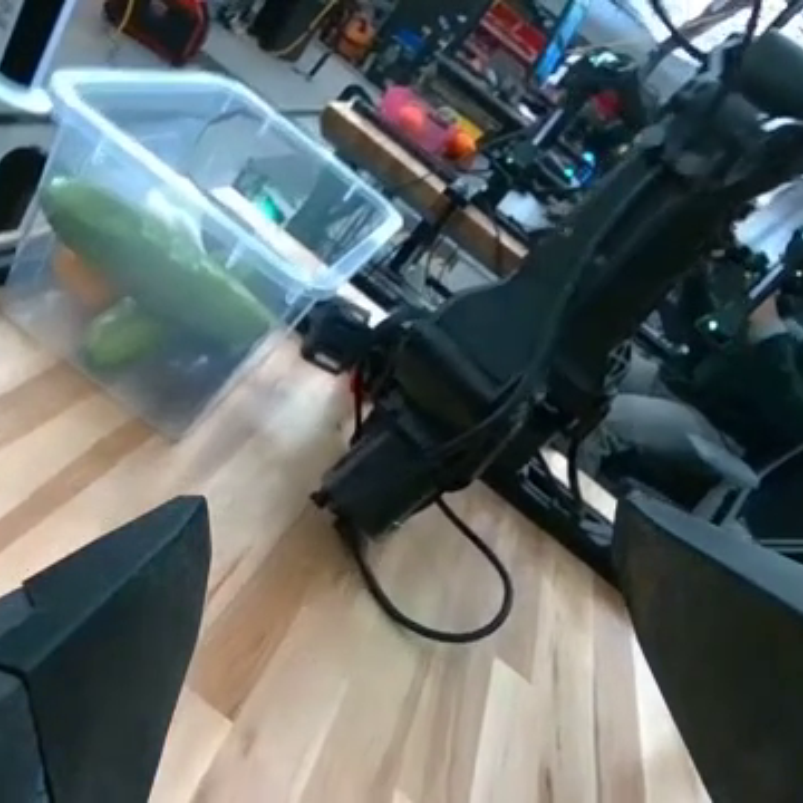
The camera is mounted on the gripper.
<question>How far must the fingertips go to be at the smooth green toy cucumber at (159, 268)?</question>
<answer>About 328 mm.</answer>
